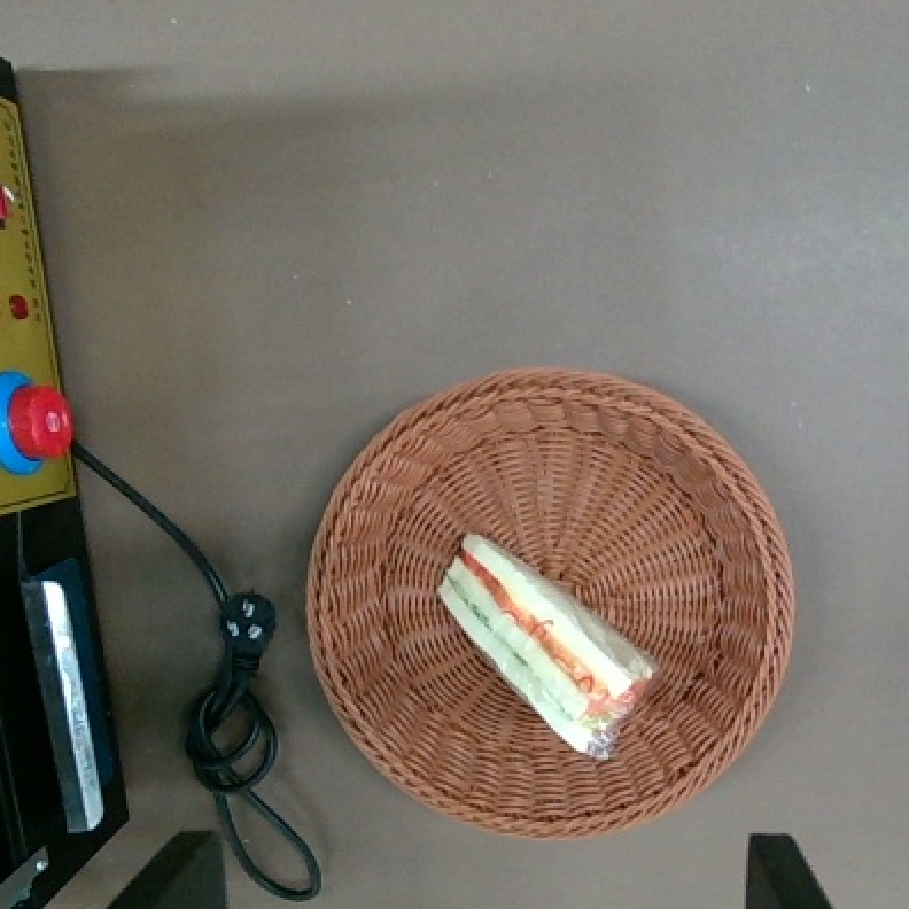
From the fingertips, the nearer of the basket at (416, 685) and the sandwich is the sandwich.
